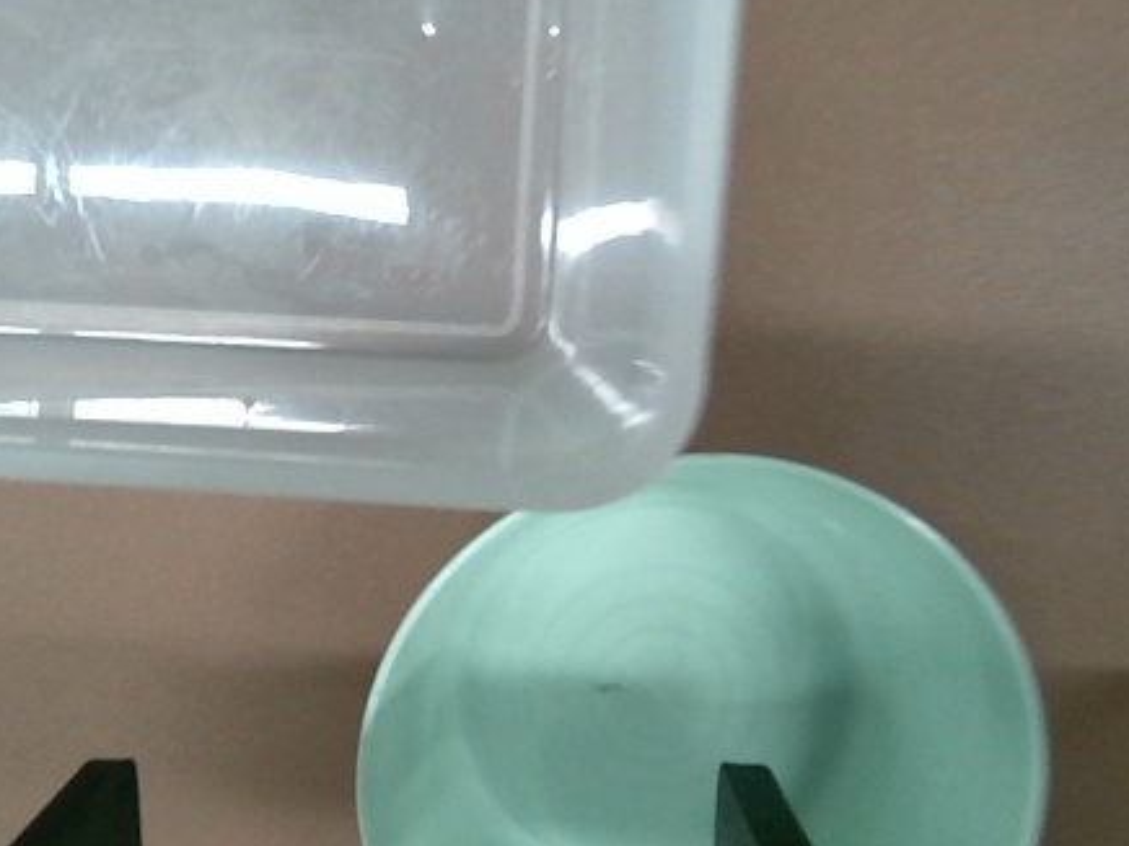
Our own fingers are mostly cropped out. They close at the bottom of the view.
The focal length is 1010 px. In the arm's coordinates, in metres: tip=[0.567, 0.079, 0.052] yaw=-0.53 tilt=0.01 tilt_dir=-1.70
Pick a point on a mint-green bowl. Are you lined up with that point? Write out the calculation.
Mint-green bowl: at (754, 609)
Going straight down, the gripper lands at: (439, 722)
Offset right in the picture ≈ 0.068 m
Offset up in the picture ≈ 0.021 m
Picture right, in the arm's axes = (cos(yaw), sin(yaw)) = (cos(-0.53), sin(-0.53)) = (0.863, -0.506)
Picture up, in the arm's axes = (-sin(yaw), cos(yaw)) = (0.506, 0.863)
Move = offset right * picture right + offset up * picture up = 0.068 * (0.863, -0.506) + 0.021 * (0.506, 0.863) = (0.069, -0.016) m
Target = tip + move = (0.567, 0.079) + (0.069, -0.016) = (0.636, 0.063) m
Distance to move = sqrt(0.069^2 + (-0.016)^2) = 0.071 m
Lined up (within 0.02 m)? 0.071 >= 0.02, so no
